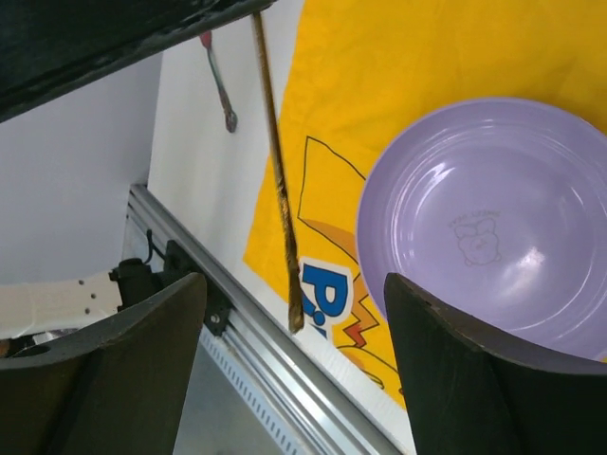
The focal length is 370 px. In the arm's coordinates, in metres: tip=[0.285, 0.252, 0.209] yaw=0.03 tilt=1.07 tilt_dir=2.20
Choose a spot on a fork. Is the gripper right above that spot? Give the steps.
Fork: at (218, 81)
Where the gripper would land: (471, 247)
Error right in the image ≈ -0.344 m
Error up in the image ≈ 0.203 m
Image right, in the arm's axes = (cos(yaw), sin(yaw)) = (cos(0.03), sin(0.03)) = (1.000, 0.030)
Image up, in the arm's axes = (-sin(yaw), cos(yaw)) = (-0.030, 1.000)
Move = error right × image right + error up × image up = -0.344 × (1.000, 0.030) + 0.203 × (-0.030, 1.000) = (-0.350, 0.193) m
Target = tip + move = (0.285, 0.252) + (-0.350, 0.193) = (-0.065, 0.445) m
Distance to move = √((-0.350)² + 0.193²) = 0.400 m
Lined up (within 0.02 m)? 0.400 ≥ 0.02, so no
